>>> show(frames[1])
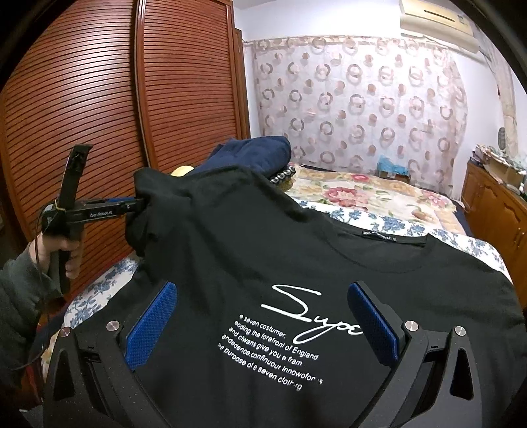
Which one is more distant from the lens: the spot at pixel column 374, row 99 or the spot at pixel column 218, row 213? The spot at pixel column 374, row 99
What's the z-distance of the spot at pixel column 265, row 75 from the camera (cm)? 172.8 centimetres
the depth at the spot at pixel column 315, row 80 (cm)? 154.7 centimetres
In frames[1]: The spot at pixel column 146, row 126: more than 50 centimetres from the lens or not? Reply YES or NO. YES
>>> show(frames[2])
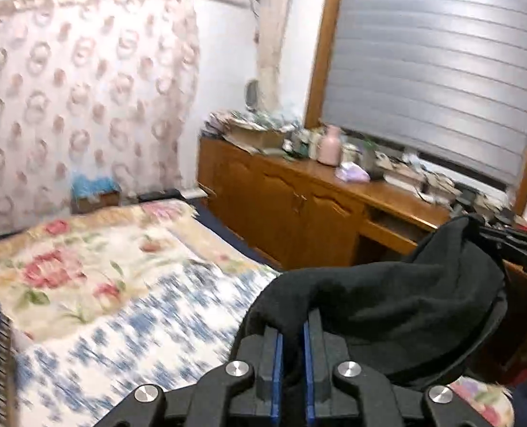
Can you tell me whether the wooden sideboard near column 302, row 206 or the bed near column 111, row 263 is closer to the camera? The bed
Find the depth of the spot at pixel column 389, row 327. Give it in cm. 11.9 centimetres
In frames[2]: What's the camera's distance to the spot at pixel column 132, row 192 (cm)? 192.6 centimetres
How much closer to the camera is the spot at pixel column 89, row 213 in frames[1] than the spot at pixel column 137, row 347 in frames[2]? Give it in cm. 15.1 centimetres
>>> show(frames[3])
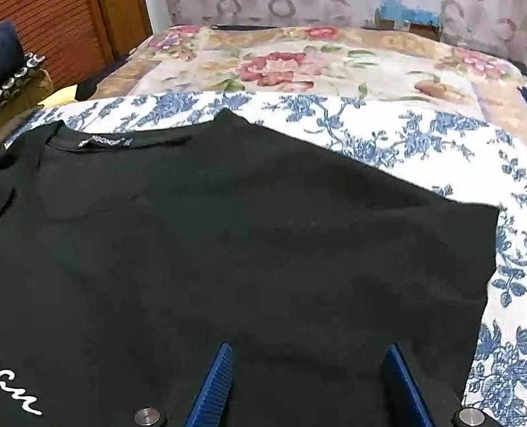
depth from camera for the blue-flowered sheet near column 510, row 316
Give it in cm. 11.5 centimetres
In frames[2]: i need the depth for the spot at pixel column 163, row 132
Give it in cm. 194.5 centimetres
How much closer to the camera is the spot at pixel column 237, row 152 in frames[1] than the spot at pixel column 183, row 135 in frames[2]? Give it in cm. 170.0 centimetres
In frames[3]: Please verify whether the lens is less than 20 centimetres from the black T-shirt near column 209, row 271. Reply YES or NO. YES
